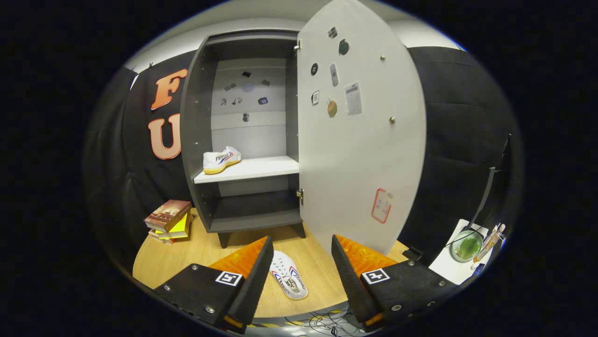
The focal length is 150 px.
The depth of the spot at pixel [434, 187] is sixty-six centimetres.
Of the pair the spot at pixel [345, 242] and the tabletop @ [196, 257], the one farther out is the tabletop @ [196, 257].
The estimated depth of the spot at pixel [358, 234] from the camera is twenty-four centimetres.
